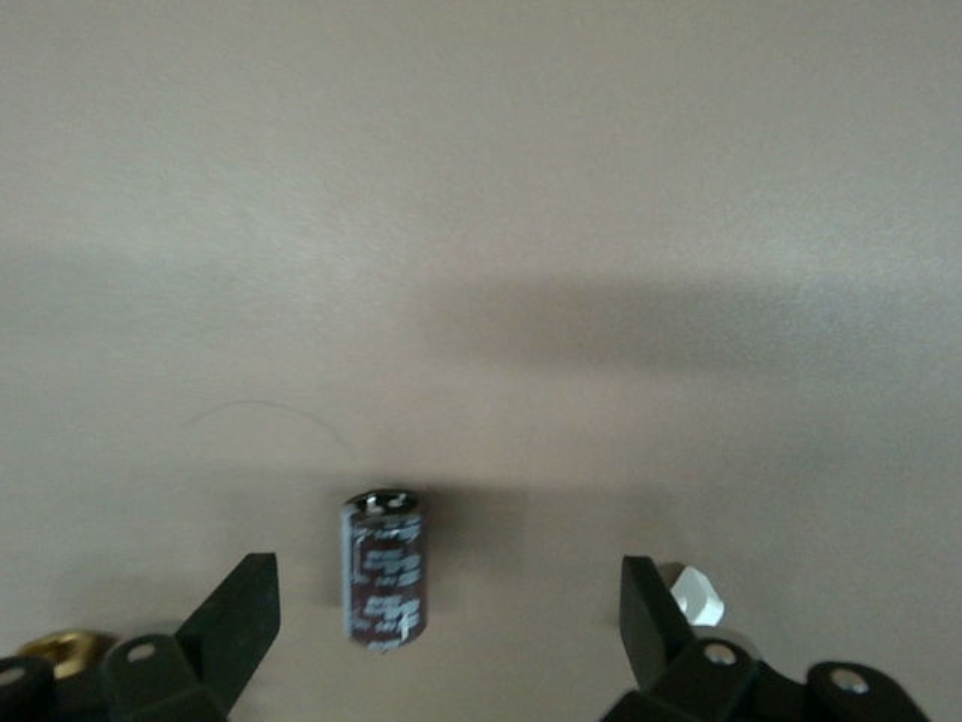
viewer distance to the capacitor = 194 millimeters
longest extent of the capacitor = 54 millimeters
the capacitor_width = 28 millimeters
